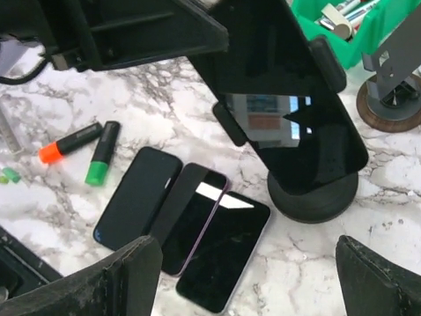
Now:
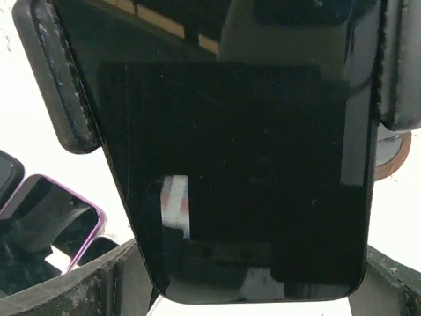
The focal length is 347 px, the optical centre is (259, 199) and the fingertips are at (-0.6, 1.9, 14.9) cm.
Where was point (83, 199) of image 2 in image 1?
[217, 171]
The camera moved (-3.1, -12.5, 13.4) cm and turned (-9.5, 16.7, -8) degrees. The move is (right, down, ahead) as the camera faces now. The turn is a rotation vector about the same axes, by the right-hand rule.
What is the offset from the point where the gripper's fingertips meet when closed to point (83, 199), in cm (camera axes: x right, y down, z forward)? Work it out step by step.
In image 1: (217, 171)
Lens distortion: small
With the camera's turn undone = (217, 171) rotated by (9.5, -16.7, 8) degrees = (114, 93)
Parallax in y = 93 - 199 = -106 px
Pixels from centre = 93 - 199 = -106 px
Depth = (focal length × move down - pixels from centre × move ahead) / parallax = (347 × (-12.5) - (-106) × 13.4) / (-106) = (-4337.5 - (-1420.4)) / (-106) = -2917.1 / (-106) = 27.5 cm
Right of the camera ≈ -14.2 cm
Down from the camera ≈ 0.0 cm
From the fingertips = (right, down, depth) - fingertips = (-14.2, 0.0, 27.5) - (-0.6, 1.9, 14.9) = (-13.6, -1.9, 12.6) cm
If I closed now, would that point be between the fingertips? no
